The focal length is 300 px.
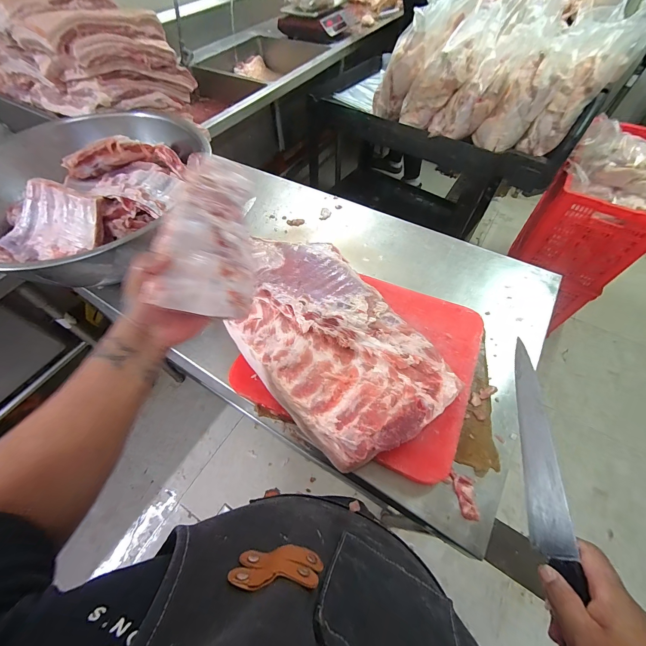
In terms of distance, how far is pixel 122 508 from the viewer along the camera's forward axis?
4.020ft

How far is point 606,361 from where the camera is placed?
1.541 m

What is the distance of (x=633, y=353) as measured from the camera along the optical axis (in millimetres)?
1585

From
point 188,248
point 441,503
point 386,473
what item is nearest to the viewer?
point 188,248

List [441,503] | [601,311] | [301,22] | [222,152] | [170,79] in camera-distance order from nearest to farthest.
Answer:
[441,503] → [170,79] → [222,152] → [301,22] → [601,311]

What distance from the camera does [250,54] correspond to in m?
1.737

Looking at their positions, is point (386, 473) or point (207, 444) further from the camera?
point (207, 444)

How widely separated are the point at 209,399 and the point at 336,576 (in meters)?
1.309

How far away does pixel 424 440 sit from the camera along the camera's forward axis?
0.457 m

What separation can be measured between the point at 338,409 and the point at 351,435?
0.138 feet

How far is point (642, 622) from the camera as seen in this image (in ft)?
0.802

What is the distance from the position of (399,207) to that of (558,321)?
1211 millimetres

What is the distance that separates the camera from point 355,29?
5.599 feet

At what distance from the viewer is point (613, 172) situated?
1.075 metres

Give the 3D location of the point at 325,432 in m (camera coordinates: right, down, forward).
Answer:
(0.003, 0.154, 0.421)

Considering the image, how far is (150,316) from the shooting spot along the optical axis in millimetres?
339

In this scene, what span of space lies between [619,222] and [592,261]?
0.182 metres

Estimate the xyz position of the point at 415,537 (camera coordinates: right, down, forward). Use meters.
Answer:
(0.365, 0.849, 1.179)

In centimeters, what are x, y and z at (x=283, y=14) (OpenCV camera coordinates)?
(-21.4, -166.1, 160.2)

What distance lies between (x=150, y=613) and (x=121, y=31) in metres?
1.138

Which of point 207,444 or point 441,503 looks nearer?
point 441,503

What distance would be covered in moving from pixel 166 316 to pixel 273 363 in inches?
7.47

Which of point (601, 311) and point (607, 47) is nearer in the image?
point (607, 47)
